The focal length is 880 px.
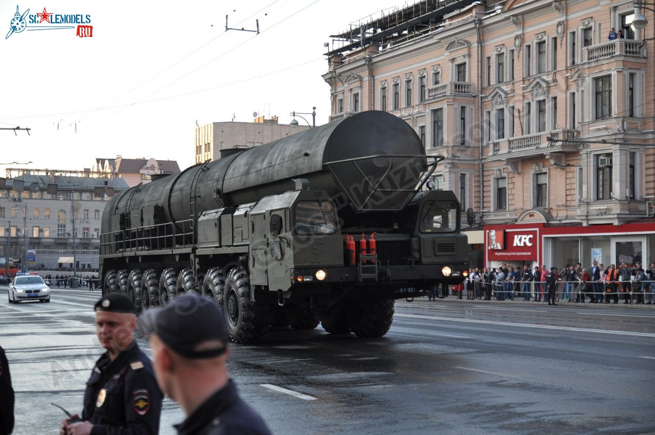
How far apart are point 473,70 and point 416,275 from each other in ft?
115

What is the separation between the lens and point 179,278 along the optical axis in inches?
841

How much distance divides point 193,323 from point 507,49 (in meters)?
46.2

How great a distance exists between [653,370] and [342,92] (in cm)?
4957

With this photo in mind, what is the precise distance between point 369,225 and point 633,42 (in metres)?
26.3

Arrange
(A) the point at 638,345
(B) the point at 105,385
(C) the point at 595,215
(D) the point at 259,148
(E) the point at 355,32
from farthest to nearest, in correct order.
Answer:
(E) the point at 355,32 > (C) the point at 595,215 > (D) the point at 259,148 > (A) the point at 638,345 > (B) the point at 105,385

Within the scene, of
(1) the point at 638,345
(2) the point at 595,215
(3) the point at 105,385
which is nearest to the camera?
(3) the point at 105,385

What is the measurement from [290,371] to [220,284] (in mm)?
5488

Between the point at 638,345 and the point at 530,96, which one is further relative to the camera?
the point at 530,96

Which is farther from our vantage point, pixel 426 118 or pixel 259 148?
pixel 426 118

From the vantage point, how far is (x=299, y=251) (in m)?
15.3

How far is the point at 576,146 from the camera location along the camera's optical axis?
41906mm

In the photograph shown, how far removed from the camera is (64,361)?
1491 centimetres

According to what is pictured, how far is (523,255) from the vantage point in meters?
45.2

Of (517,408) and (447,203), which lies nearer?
(517,408)

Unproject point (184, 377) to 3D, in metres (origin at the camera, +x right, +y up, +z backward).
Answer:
(-0.44, -0.49, -2.69)

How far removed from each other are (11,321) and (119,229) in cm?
443

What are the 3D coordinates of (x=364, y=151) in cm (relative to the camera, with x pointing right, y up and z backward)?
(69, 123, -1628)

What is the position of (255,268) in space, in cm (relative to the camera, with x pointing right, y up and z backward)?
(-136, -96, -1658)

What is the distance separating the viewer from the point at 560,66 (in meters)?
43.2

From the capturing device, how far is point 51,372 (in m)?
13.5

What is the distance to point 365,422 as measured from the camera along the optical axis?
893 centimetres

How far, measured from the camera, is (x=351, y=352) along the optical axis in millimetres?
15625
